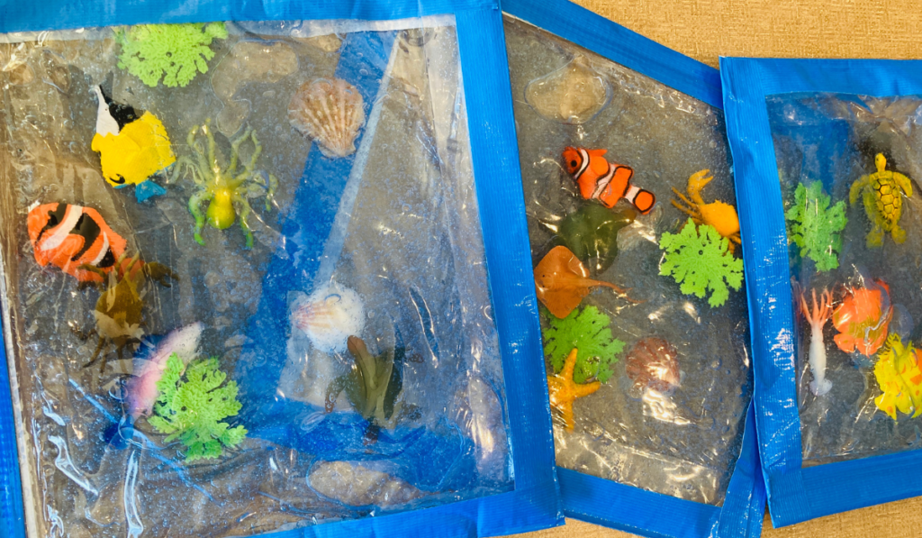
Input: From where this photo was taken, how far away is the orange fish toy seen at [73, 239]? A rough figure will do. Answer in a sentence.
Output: The distance from the camera to the orange fish toy seen at [73, 239] is 13in.
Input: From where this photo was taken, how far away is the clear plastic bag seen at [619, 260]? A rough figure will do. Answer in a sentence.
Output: The distance from the camera to the clear plastic bag seen at [619, 260] is 15in.
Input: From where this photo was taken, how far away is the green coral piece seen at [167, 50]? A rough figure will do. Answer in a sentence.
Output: The distance from the camera to the green coral piece seen at [167, 50] is 13in.
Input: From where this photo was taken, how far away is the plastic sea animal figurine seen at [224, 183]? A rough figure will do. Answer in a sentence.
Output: The distance from the camera to the plastic sea animal figurine seen at [224, 183] is 14in.
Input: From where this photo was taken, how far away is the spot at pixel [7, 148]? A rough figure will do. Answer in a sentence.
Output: The distance from the camera to the spot at pixel [7, 148] is 13in.
